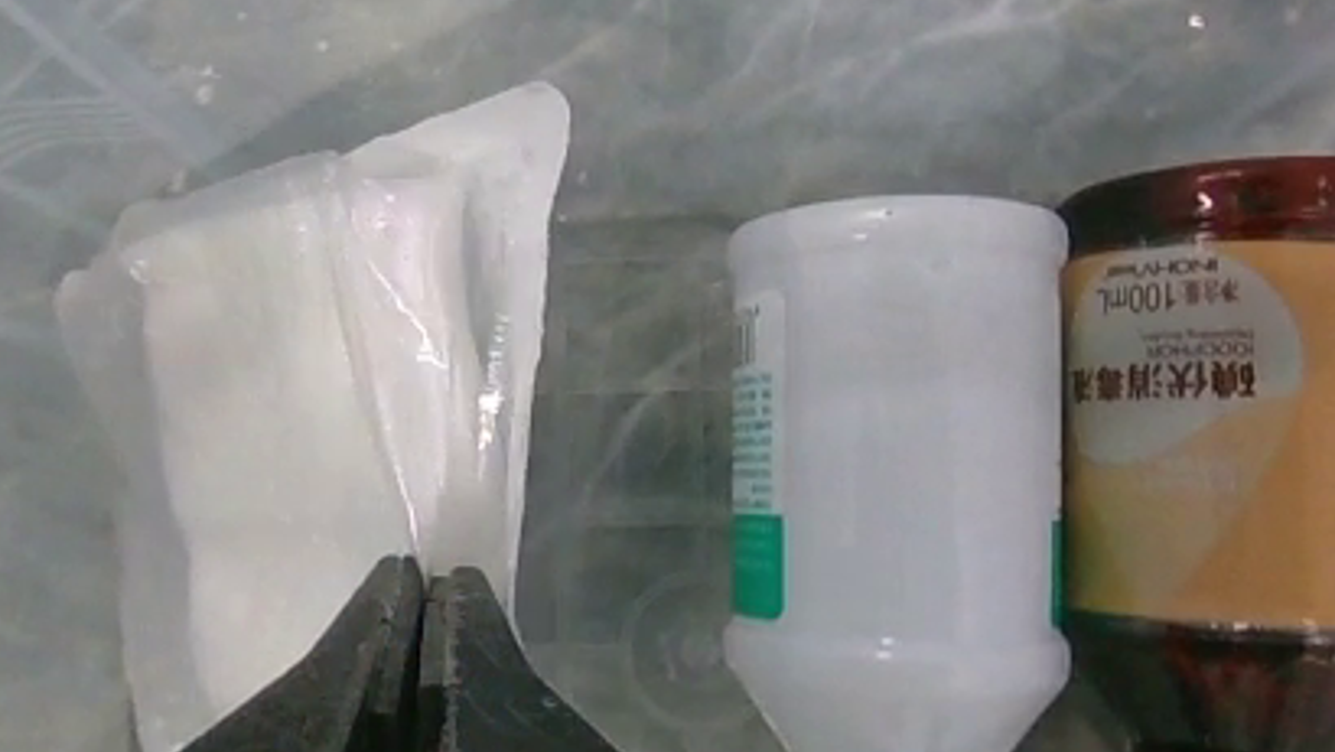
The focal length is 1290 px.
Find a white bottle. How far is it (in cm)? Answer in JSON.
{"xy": [893, 636], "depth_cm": 16.4}
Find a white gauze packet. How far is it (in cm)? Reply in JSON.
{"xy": [307, 336], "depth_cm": 15.6}
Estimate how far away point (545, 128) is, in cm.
14.7
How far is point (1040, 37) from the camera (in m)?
0.206
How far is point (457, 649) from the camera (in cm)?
11.1
